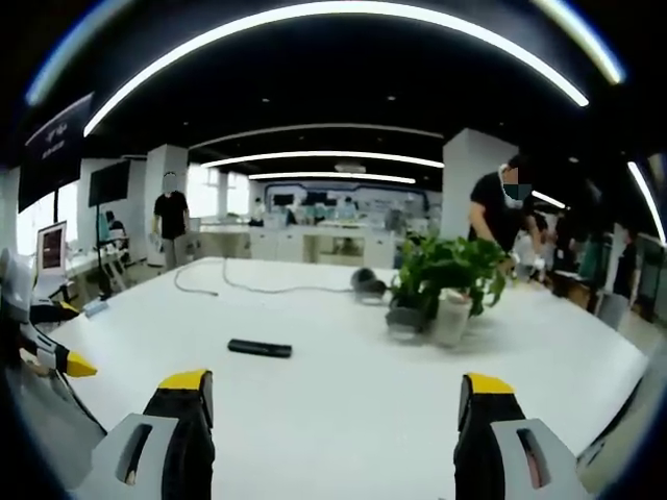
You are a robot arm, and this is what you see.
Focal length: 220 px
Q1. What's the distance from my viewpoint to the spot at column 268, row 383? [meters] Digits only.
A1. 0.354

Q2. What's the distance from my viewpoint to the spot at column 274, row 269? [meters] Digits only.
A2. 1.089

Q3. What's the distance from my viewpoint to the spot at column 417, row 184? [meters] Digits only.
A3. 5.015

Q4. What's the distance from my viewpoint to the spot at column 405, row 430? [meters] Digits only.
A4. 0.261

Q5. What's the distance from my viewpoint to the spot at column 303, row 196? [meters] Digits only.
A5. 5.401

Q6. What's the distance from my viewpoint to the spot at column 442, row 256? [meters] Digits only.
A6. 0.522

